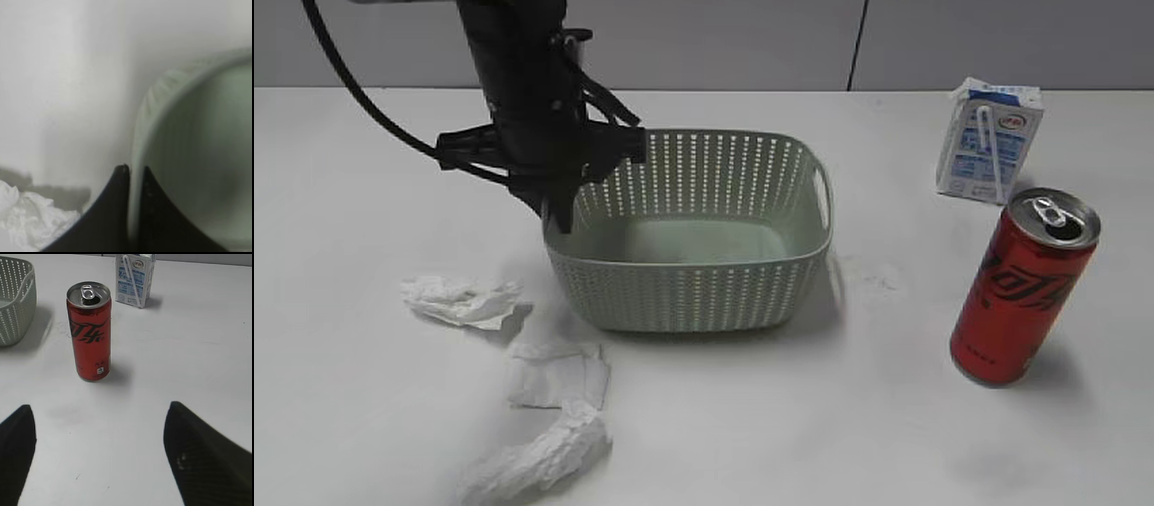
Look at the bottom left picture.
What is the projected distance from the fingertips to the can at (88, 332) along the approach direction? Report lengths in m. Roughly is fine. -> 0.23 metres
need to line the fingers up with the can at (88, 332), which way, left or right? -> left
